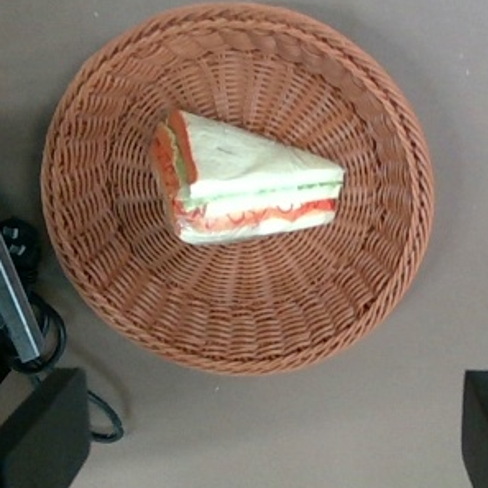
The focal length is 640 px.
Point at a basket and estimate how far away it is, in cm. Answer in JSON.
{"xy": [267, 304], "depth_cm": 54.6}
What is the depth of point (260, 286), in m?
0.543
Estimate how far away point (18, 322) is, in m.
0.477
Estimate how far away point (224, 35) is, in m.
0.458
